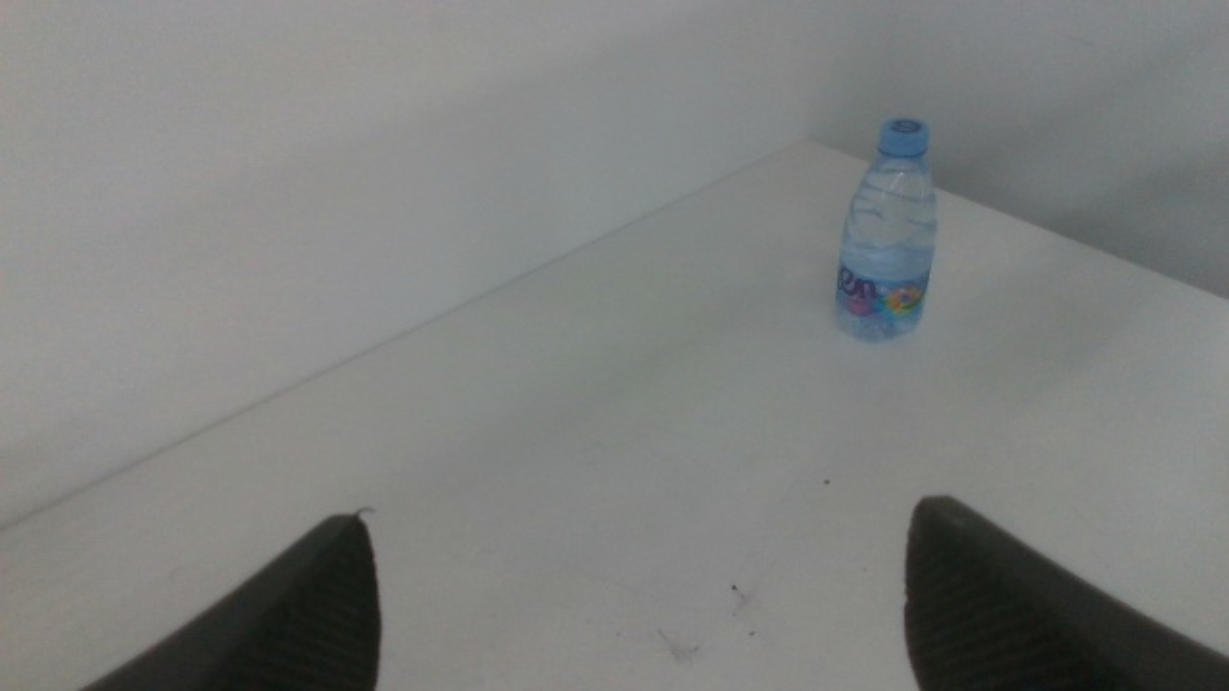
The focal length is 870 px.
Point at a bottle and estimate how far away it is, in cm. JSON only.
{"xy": [890, 221], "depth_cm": 58.4}
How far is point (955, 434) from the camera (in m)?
0.573
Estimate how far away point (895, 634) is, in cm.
46.5
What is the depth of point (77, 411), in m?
0.590
